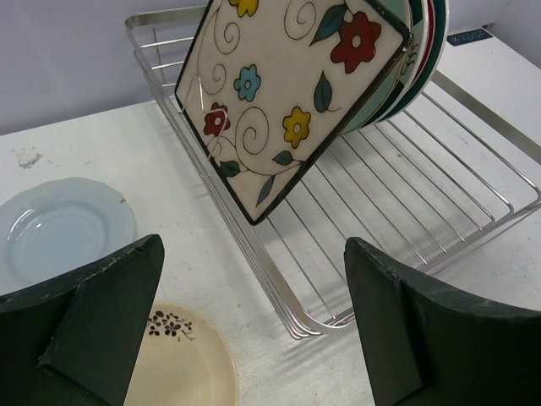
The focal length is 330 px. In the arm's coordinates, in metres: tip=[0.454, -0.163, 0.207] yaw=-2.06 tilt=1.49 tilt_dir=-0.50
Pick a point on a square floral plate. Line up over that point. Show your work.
Square floral plate: pixel (286, 71)
Going straight down, the gripper lands at: (239, 341)
Offset right in the picture ≈ 0.027 m
Offset up in the picture ≈ 0.186 m
Picture right, in the arm's axes = (cos(yaw), sin(yaw)) = (cos(-2.06), sin(-2.06)) = (-0.470, -0.883)
Picture up, in the arm's axes = (-sin(yaw), cos(yaw)) = (0.883, -0.470)
Move = offset right · picture right + offset up · picture up = 0.027 · (-0.470, -0.883) + 0.186 · (0.883, -0.470) = (0.152, -0.111) m
New position = tip + move = (0.454, -0.163) + (0.152, -0.111) = (0.606, -0.274) m
Distance to move = √(0.152² + (-0.111)²) = 0.188 m
Lined up before moving (within 0.02 m)? 0.188 ≥ 0.02, so no
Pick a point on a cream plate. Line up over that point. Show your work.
Cream plate: pixel (184, 365)
Going straight down, the gripper lands at: (239, 341)
Offset right in the picture ≈ -0.046 m
Offset up in the picture ≈ -0.021 m
Picture right, in the arm's axes = (cos(yaw), sin(yaw)) = (cos(-2.06), sin(-2.06)) = (-0.470, -0.883)
Picture up, in the arm's axes = (-sin(yaw), cos(yaw)) = (0.883, -0.470)
Move = offset right · picture right + offset up · picture up = -0.046 · (-0.470, -0.883) + (-0.021) · (0.883, -0.470) = (0.003, 0.050) m
New position = tip + move = (0.454, -0.163) + (0.003, 0.050) = (0.457, -0.113) m
Distance to move = √(0.003² + 0.050²) = 0.050 m
Lined up before moving (within 0.02 m)? 0.050 ≥ 0.02, so no
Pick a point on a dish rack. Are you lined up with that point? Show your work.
Dish rack: pixel (427, 183)
Going straight down, the gripper lands at: (239, 341)
Offset right in the picture ≈ 0.235 m
Offset up in the picture ≈ 0.199 m
Picture right, in the arm's axes = (cos(yaw), sin(yaw)) = (cos(-2.06), sin(-2.06)) = (-0.470, -0.883)
Picture up, in the arm's axes = (-sin(yaw), cos(yaw)) = (0.883, -0.470)
Move = offset right · picture right + offset up · picture up = 0.235 · (-0.470, -0.883) + 0.199 · (0.883, -0.470) = (0.065, -0.301) m
New position = tip + move = (0.454, -0.163) + (0.065, -0.301) = (0.519, -0.464) m
Distance to move = √(0.065² + (-0.301)²) = 0.308 m
Lined up (within 0.02 m)? 0.308 ≥ 0.02, so no
